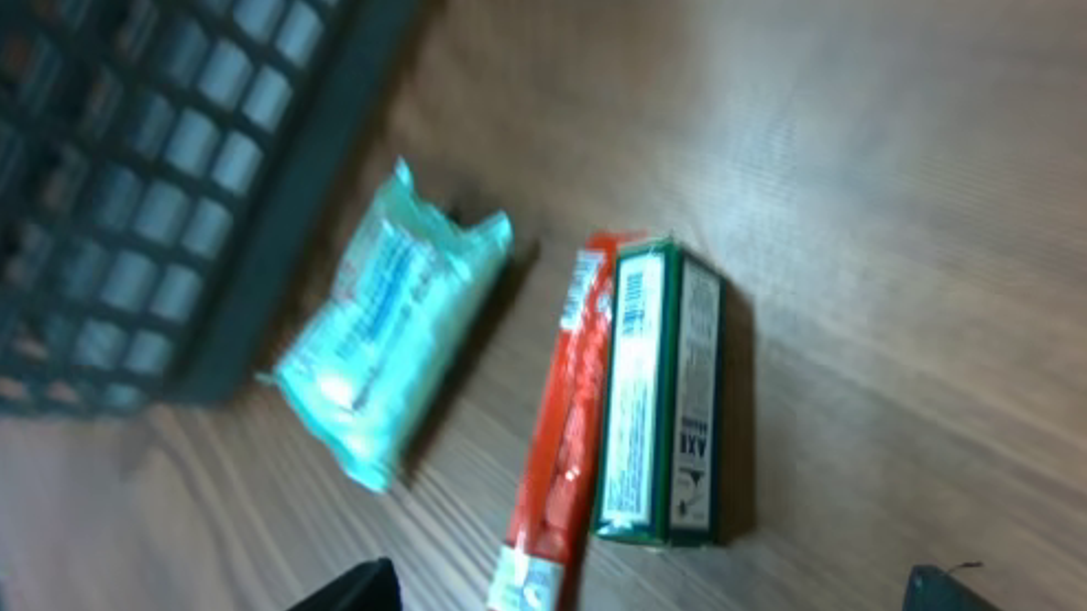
[INFO] length (the green box) (centimetres): 9.2
[INFO] estimated 3D distance, the green box at column 659, row 480 to the barcode at column 590, row 260 (centimetres): 10.2
[INFO] width across the green box (centimetres): 3.6
[INFO] which nearer the green box vs the red stick packet at column 551, row 517: green box
